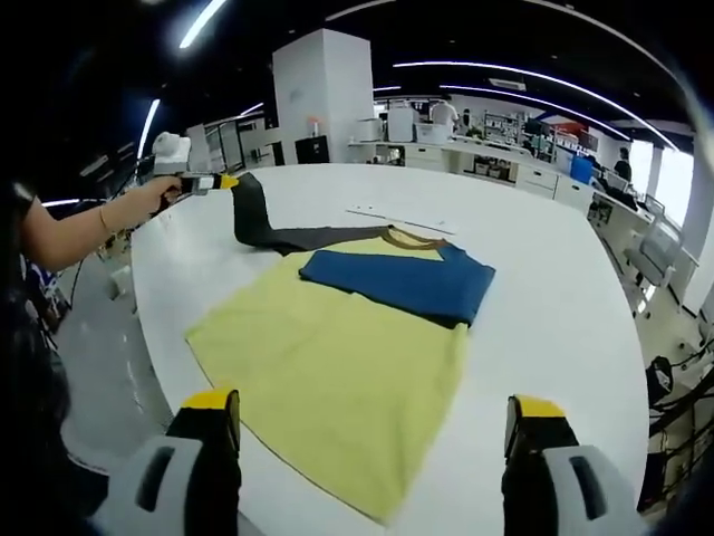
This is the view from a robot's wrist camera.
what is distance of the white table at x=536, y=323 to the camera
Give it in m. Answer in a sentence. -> The white table at x=536, y=323 is at a depth of 0.272 metres.
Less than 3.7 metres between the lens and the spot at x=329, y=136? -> Yes
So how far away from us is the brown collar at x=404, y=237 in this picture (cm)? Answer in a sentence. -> In this image, the depth of the brown collar at x=404, y=237 is roughly 46.2 centimetres.
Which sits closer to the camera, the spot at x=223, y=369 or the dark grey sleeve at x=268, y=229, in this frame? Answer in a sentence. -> The spot at x=223, y=369 and the dark grey sleeve at x=268, y=229 differ in depth, and the closer of them is the spot at x=223, y=369.
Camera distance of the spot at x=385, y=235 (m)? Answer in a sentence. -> The spot at x=385, y=235 lies at roughly 0.470 metres from the camera.
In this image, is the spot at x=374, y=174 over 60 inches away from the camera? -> No
